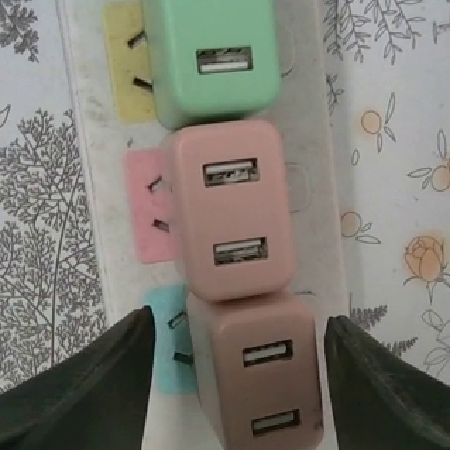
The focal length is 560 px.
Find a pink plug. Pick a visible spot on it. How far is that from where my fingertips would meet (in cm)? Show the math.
Where the fingertips would meet: pixel (238, 326), depth ≈ 14.9 cm
Pink plug: pixel (230, 208), depth ≈ 12.4 cm
Forward = object depth - fingertip depth = 12.4 - 14.9 = -2.5 cm
Right of the fingertips ≈ -0.2 cm
Down from the fingertips ≈ -2.9 cm
Total distance = √(forward² + right² + down²) = √((-2.5)² + (-0.2)² + (-2.9)²) = 3.8 cm
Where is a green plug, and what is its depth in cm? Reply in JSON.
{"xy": [210, 17], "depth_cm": 11.9}
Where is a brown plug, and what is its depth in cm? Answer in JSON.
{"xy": [257, 375], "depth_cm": 12.9}
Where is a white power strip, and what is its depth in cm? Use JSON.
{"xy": [95, 130], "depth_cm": 16.1}
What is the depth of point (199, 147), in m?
0.120
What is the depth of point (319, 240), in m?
0.180
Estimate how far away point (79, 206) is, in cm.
19.1
